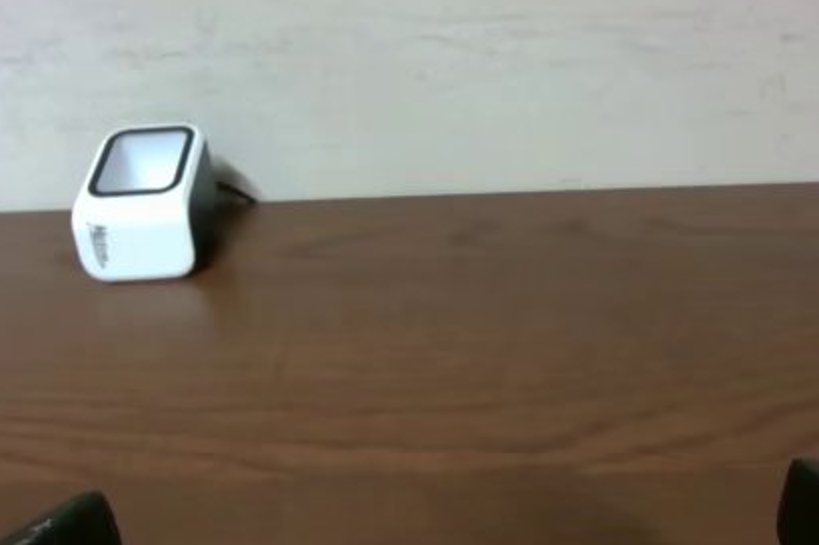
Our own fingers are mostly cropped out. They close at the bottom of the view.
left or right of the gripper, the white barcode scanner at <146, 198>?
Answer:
The answer is left.
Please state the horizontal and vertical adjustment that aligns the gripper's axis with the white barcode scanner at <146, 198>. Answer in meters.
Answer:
Go 0.211m to the left and 0.058m down.
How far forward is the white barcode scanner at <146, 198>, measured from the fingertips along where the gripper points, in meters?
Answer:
0.387m ahead.
